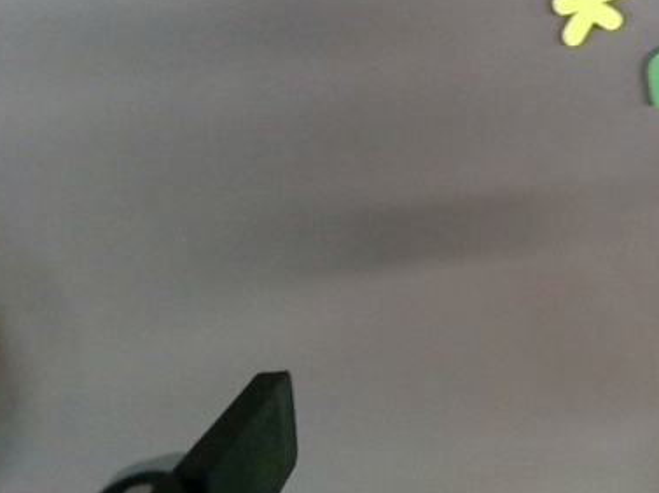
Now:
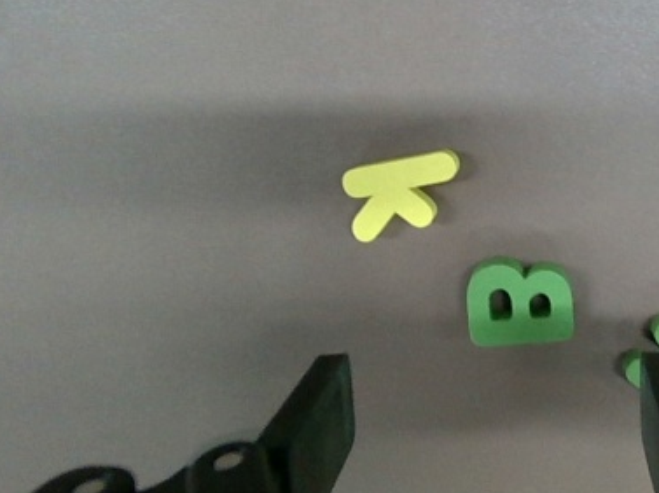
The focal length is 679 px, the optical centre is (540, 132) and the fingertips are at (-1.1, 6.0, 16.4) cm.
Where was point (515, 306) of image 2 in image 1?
out of view
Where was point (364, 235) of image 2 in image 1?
[572, 41]
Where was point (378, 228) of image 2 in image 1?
[582, 35]
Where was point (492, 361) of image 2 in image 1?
out of view
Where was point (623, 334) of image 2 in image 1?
out of view
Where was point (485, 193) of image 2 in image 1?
out of view
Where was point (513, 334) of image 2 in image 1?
out of view
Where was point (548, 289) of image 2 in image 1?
out of view
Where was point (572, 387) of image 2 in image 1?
out of view
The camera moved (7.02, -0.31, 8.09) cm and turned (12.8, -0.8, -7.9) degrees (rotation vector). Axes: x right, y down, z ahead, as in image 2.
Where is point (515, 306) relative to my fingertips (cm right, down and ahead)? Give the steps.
In image 1: out of view, so can't triangulate
Estimated depth ~ 19.9 cm
Right of the camera = (x - centre x) * depth / focal length = (515 - 540) * 19.9 / 679 = -0.7 cm
Down from the camera = (y - centre y) * depth / focal length = (306 - 132) * 19.9 / 679 = 5.1 cm
From the fingertips = (right, down, depth) - fingertips = (-0.7, 5.1, 19.9) - (-1.1, 6.0, 16.4) = (0.4, -0.9, 3.5) cm
Between the fingers? no
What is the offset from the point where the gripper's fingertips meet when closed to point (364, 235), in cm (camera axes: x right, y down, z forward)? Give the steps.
In image 1: (572, 41)
Lens distortion: small
With the camera's turn undone = (572, 41) rotated by (-12.8, 0.8, 7.9) degrees = (583, 199)
Shift in x = 583 - 364 = 219 px
Pixels from centre = 583 - 540 = 43 px
Depth = (focal length * move right - pixels from centre * move ahead) / shift = (679 * 7.02 - 43 * 8.09) / 219 = (4766.58 - 347.87) / 219 = 4418.71 / 219 = 20.2 cm
Right of the camera = (x - centre x) * depth / focal length = (364 - 540) * 20.2 / 679 = -5.2 cm
Down from the camera = (y - centre y) * depth / focal length = (235 - 132) * 20.2 / 679 = 3.1 cm
From the fingertips = (right, down, depth) - fingertips = (-5.2, 3.1, 20.2) - (-1.1, 6.0, 16.4) = (-4.1, -2.9, 3.8) cm
Between the fingers? no
